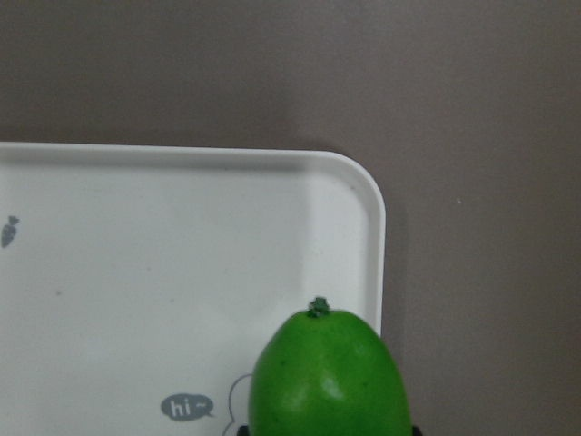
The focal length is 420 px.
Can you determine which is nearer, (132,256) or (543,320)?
(132,256)

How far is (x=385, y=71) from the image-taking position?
22.5 cm

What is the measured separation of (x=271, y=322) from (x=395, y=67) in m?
0.154

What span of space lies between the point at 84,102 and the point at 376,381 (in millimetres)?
193

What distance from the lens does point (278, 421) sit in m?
0.130

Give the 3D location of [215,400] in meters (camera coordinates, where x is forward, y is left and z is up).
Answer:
(0.234, 0.042, -0.102)

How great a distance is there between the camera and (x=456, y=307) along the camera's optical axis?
24.0cm

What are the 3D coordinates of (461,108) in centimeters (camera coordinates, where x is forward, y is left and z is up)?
(22.9, -9.3, 5.9)

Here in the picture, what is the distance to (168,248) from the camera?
0.225 m

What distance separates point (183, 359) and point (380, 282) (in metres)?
0.115

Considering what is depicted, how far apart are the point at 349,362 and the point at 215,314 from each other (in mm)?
113

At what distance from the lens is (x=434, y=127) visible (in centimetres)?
22.9

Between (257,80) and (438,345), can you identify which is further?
(438,345)

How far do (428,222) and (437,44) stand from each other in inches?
3.80

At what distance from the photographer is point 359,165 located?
0.702 ft

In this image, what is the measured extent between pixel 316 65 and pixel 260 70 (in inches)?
1.16

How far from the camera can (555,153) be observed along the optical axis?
0.770 feet

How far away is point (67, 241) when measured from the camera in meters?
0.221

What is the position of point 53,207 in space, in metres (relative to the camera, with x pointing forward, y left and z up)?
(0.219, 0.125, 0.005)

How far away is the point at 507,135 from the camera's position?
0.761ft
